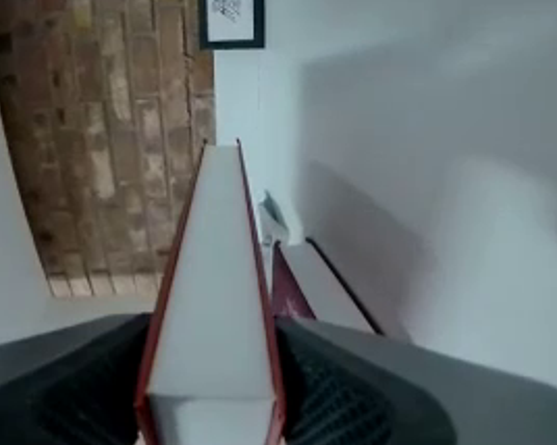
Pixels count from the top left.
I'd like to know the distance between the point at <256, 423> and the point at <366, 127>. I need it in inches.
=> 8.4in
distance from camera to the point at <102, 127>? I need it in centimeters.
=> 56.0cm
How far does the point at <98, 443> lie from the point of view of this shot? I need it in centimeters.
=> 6.7cm
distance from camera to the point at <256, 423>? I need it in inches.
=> 3.1in
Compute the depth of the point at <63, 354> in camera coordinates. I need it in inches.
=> 2.4in
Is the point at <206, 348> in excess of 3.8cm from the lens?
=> yes
